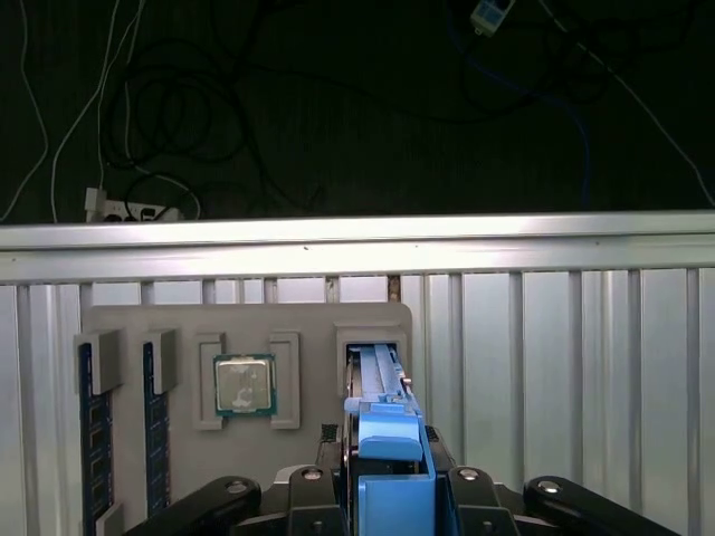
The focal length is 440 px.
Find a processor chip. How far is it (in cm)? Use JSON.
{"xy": [244, 376], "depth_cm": 26.8}
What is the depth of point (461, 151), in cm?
113.2
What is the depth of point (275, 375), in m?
0.271
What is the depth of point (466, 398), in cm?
29.2
